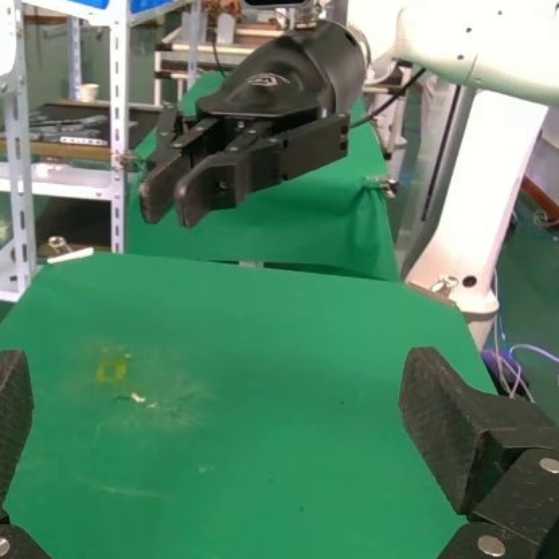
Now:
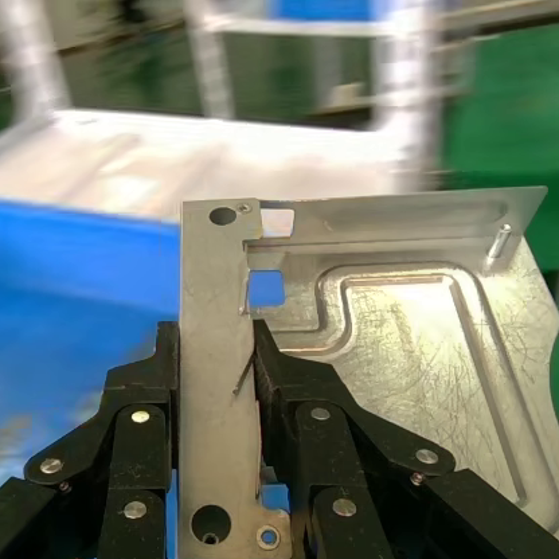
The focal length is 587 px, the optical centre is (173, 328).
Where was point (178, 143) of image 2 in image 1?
out of view
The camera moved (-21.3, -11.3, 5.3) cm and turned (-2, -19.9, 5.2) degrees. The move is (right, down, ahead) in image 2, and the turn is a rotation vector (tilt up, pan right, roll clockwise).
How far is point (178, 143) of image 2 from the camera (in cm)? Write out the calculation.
Same point in image 1: out of view, so can't triangulate
Estimated depth ≈ 68.8 cm
